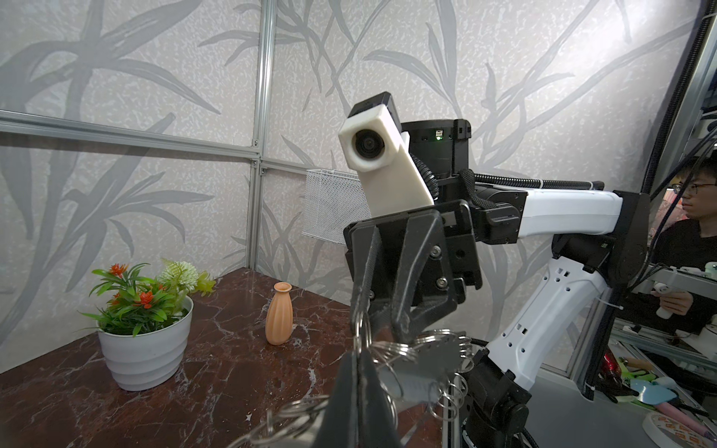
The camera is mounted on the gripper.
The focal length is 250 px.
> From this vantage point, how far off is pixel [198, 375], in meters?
0.471 meters
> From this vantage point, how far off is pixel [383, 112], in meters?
0.157 meters
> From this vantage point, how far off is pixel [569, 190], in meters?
0.332 meters
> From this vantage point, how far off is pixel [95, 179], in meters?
0.501 meters
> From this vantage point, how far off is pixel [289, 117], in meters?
0.830 meters
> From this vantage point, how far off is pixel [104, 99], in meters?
0.489 meters
